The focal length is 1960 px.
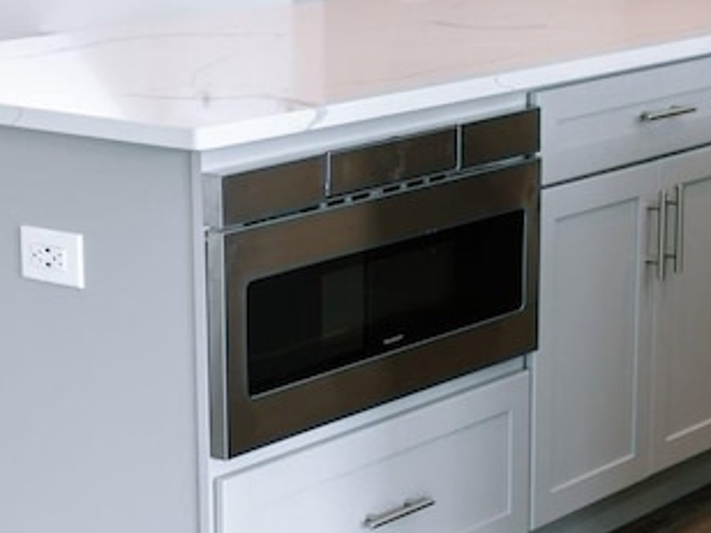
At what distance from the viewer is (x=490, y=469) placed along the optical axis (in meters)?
3.18

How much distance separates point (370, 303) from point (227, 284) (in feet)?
1.13

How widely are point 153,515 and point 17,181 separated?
51cm

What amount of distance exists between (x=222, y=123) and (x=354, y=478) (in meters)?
0.63

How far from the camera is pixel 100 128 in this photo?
8.53 feet

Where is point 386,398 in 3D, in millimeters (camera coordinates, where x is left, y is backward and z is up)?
(-47, -2928, -197)

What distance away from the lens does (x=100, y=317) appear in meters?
2.75

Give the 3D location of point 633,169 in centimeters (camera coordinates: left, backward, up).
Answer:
(-49, -342, 17)

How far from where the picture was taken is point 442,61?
3.15 metres

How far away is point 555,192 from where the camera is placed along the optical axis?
10.6ft

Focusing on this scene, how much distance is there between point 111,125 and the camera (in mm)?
2586

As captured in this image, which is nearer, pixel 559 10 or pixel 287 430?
pixel 287 430

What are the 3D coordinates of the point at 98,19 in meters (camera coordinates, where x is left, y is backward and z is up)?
(0.82, -6.21, 0.78)

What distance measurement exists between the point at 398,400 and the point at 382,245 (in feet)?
0.83

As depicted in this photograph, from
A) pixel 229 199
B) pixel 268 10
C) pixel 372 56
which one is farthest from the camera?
pixel 268 10

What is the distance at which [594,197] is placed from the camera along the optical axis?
333cm

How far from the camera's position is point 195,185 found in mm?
2583

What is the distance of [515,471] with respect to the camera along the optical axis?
324 cm

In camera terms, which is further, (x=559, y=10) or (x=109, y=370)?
(x=559, y=10)

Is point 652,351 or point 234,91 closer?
point 234,91

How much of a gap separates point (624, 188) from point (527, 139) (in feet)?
1.07

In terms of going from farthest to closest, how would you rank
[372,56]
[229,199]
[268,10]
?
[268,10] → [372,56] → [229,199]

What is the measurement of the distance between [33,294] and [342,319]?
448 millimetres
